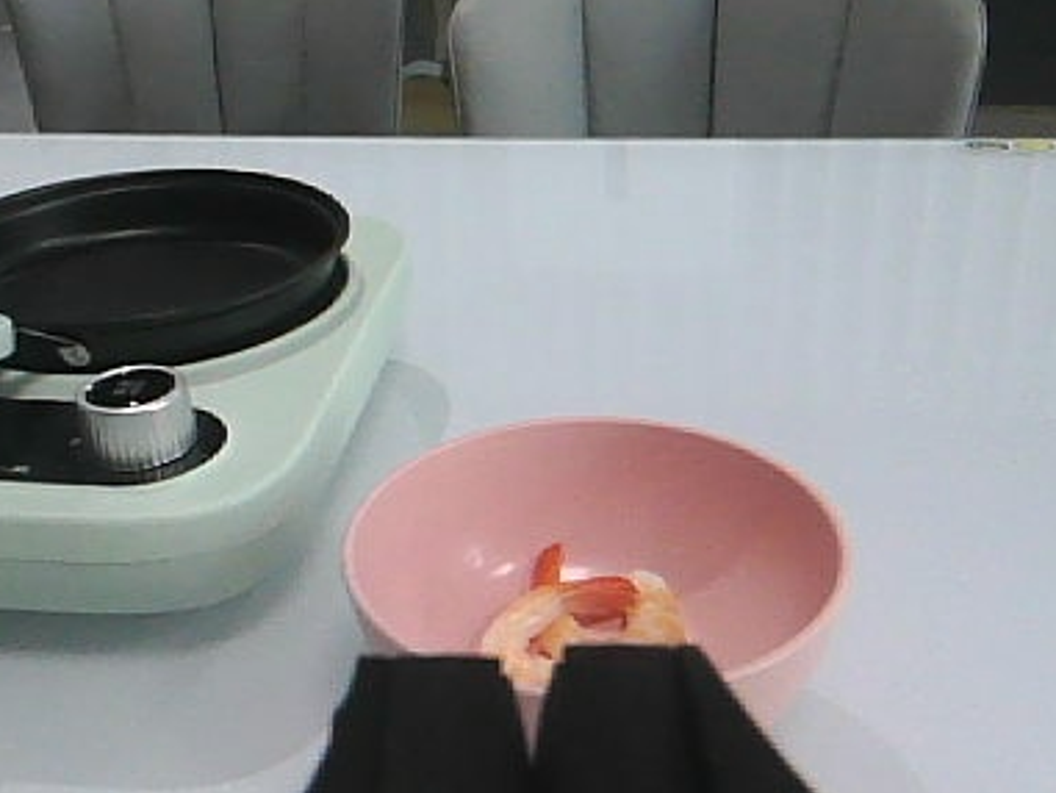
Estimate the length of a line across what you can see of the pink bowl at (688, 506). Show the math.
Physical size ≈ 12.8 cm
Edge pixels: (361, 505), (837, 599)
Size in the image = √((837 - 361)² + (599 - 505)²) = 485 px
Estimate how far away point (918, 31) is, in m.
1.17
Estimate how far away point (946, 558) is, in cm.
45.0
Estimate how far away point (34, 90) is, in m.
1.66
